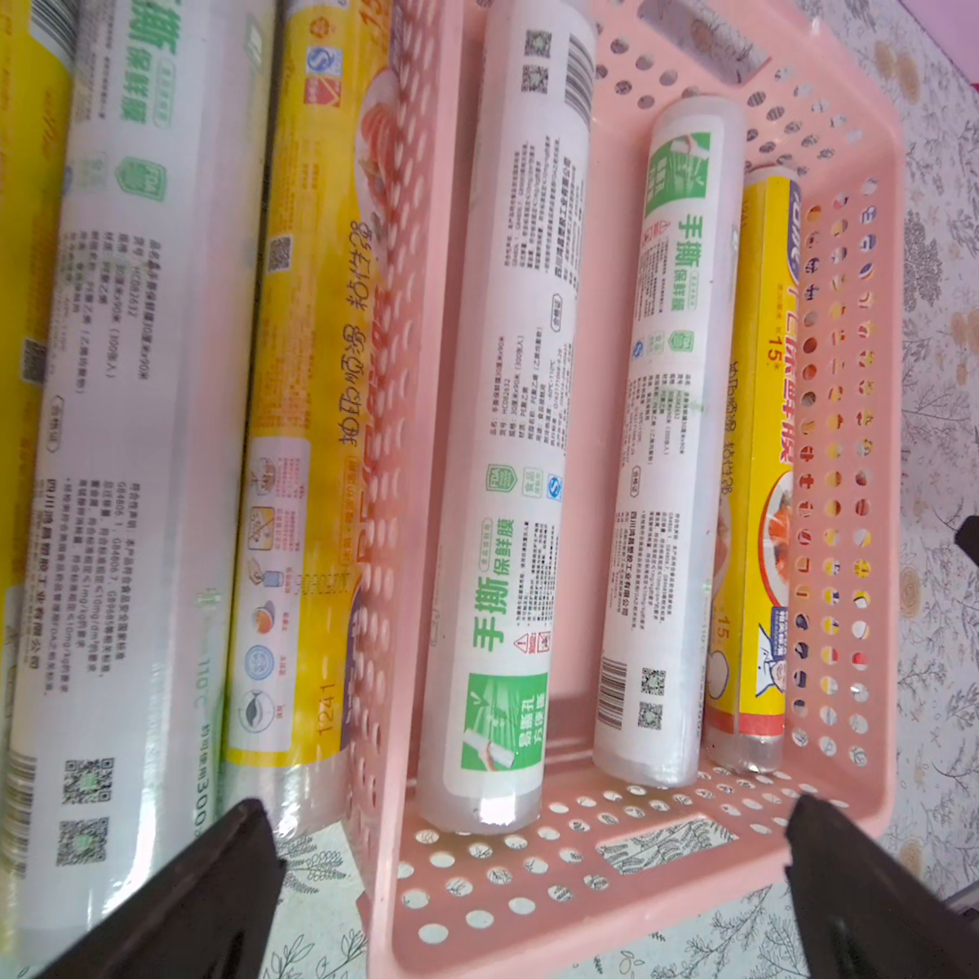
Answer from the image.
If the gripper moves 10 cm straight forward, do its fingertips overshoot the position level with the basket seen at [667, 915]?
Yep

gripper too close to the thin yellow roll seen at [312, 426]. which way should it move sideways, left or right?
Right

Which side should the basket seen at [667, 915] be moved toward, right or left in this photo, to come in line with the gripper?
Left

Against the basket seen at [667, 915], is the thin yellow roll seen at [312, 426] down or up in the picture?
Up

